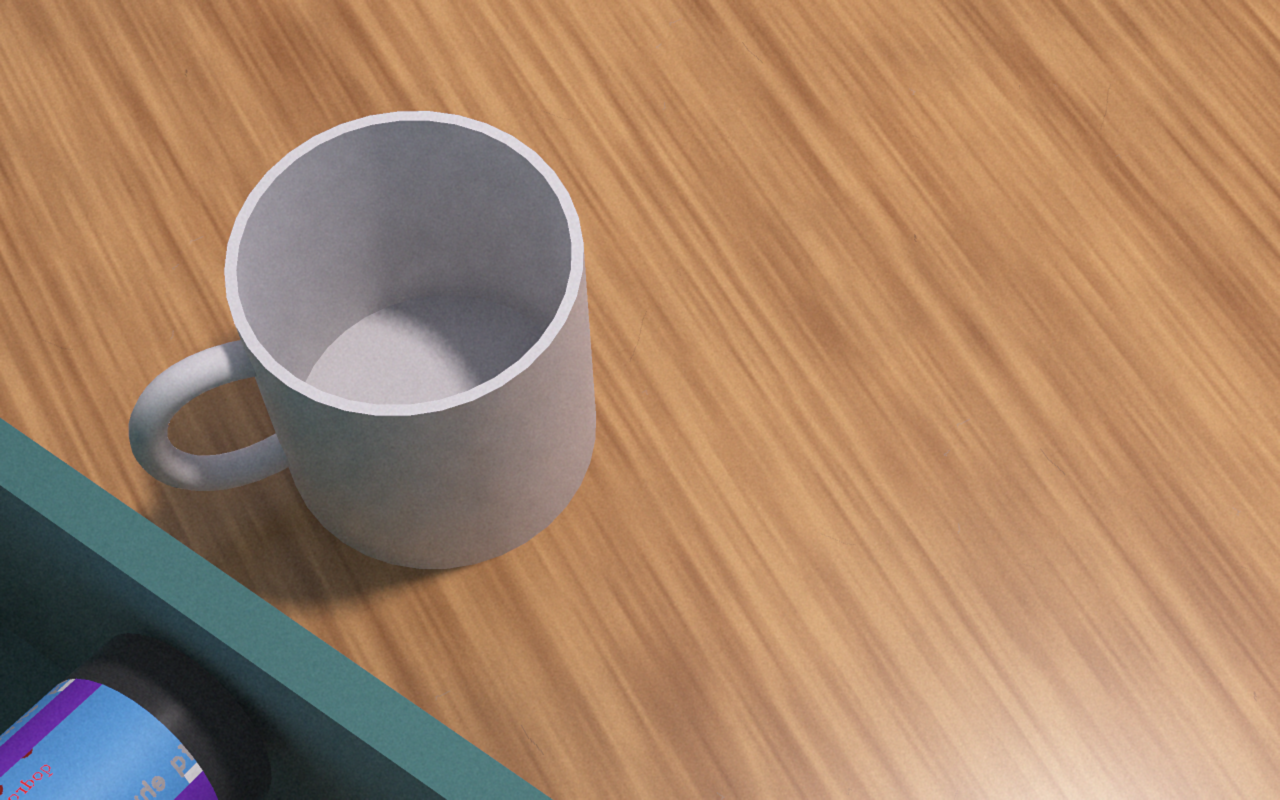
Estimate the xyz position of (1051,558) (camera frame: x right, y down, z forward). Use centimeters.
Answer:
(11.6, 4.5, 57.8)

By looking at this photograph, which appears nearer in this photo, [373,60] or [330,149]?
[330,149]

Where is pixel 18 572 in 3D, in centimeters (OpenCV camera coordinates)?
(-14.5, 4.0, 47.7)

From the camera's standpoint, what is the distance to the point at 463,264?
1.969ft

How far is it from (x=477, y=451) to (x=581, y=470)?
0.07 m

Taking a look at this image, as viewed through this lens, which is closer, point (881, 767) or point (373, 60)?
point (881, 767)

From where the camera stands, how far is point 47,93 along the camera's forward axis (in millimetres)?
660

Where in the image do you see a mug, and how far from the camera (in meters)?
(402, 316), 0.614 meters

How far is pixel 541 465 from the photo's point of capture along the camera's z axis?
1.808 ft

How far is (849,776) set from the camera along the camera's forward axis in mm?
549

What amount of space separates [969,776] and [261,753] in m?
0.21

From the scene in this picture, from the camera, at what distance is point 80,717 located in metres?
0.40

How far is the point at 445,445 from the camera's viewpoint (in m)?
0.51

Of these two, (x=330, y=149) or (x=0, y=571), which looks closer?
(x=0, y=571)

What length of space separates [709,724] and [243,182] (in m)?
0.23

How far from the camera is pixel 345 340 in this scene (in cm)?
61.0

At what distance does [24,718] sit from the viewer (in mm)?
408

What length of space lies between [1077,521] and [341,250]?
223mm
